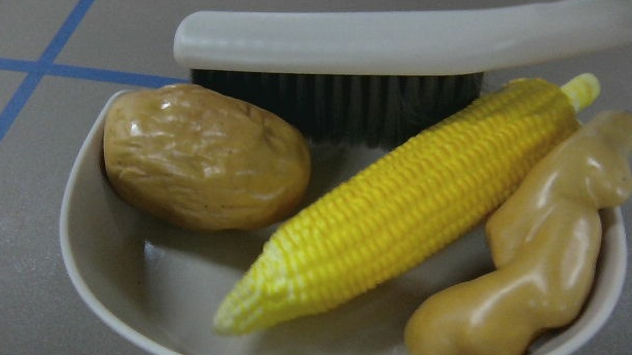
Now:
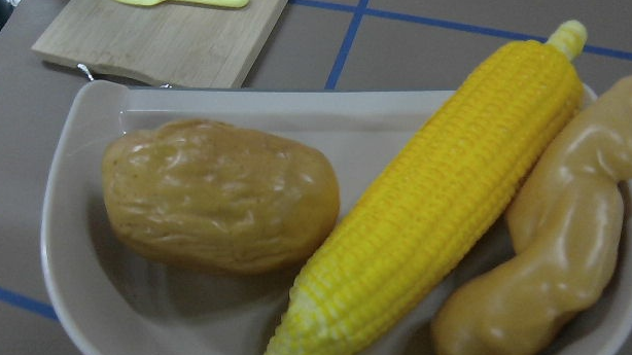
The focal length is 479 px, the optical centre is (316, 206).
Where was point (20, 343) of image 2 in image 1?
out of view
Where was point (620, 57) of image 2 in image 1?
hidden
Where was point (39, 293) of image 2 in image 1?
out of view
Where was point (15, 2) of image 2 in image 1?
out of view
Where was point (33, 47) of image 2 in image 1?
out of view
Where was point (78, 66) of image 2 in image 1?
out of view
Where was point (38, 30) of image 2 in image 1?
out of view
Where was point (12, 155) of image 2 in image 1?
out of view
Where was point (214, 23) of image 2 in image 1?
out of view
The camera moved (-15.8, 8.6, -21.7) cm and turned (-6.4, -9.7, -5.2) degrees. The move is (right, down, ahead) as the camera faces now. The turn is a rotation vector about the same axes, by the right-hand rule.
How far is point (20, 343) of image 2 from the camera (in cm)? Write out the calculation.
Match in image 1: out of view, so can't triangulate
Depth by eye ≈ 39.1 cm
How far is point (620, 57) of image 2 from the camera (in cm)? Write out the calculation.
Match in image 1: hidden, so can't triangulate
Depth by eye ≈ 45.8 cm
